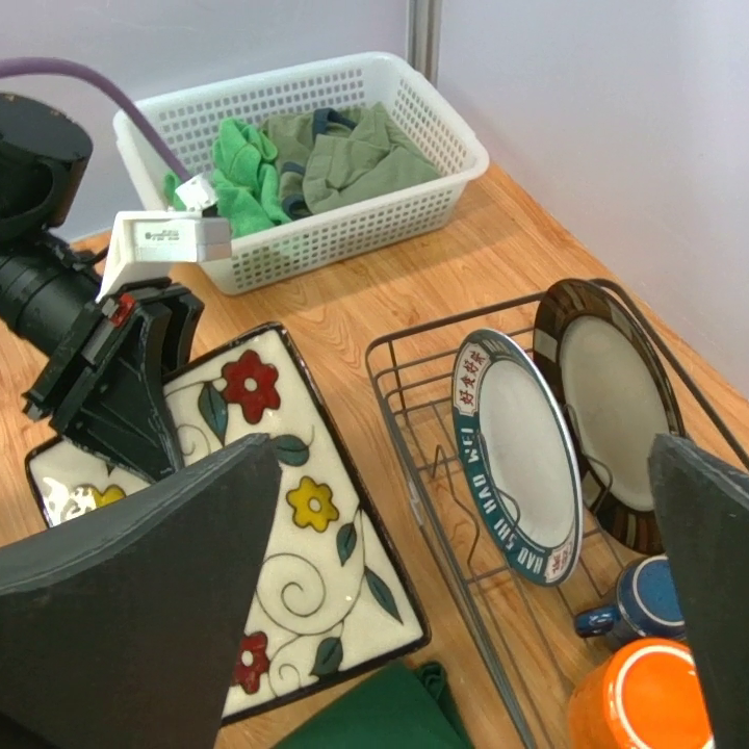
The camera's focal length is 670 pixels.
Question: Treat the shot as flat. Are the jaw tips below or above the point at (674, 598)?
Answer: above

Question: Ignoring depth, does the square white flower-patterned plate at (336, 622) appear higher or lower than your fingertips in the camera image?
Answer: lower

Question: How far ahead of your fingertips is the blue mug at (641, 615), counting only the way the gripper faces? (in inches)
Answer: 3.3 inches

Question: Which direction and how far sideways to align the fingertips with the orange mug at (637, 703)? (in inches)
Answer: right: 4.2 inches

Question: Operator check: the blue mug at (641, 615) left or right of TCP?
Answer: right

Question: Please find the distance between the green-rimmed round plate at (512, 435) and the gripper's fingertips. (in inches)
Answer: 15.4 inches

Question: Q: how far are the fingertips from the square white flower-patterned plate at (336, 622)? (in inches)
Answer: 11.5 inches

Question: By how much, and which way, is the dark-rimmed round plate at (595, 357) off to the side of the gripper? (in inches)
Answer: right: 4.0 inches

